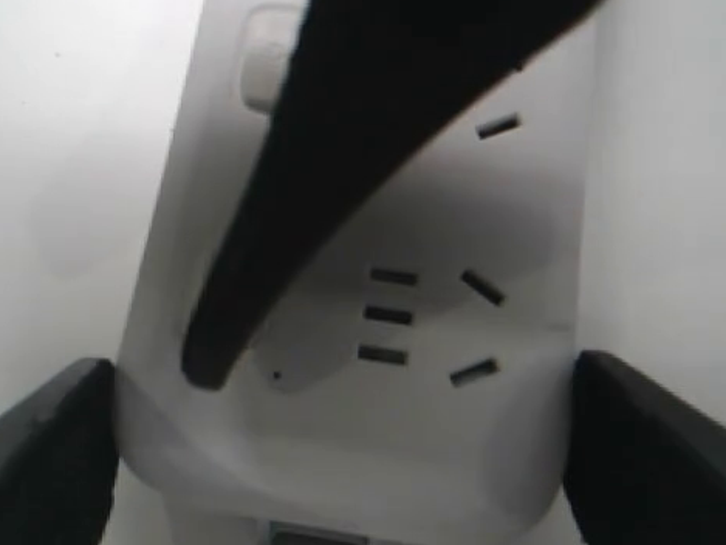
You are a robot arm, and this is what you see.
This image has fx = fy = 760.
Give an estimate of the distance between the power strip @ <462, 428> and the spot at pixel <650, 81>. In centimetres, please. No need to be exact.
Around 10 centimetres
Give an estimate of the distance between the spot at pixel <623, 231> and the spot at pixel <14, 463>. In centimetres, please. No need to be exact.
Around 12 centimetres
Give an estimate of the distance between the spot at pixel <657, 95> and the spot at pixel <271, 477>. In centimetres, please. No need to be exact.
Around 13 centimetres
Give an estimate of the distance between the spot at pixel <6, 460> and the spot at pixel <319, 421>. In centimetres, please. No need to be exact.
Around 4 centimetres
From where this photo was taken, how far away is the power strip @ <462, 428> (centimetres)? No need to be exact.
Around 12 centimetres
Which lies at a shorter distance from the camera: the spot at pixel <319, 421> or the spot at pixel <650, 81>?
The spot at pixel <319, 421>
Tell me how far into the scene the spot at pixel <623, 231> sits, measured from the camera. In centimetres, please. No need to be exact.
Around 16 centimetres
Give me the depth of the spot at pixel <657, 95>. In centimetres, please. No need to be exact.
Around 17 centimetres
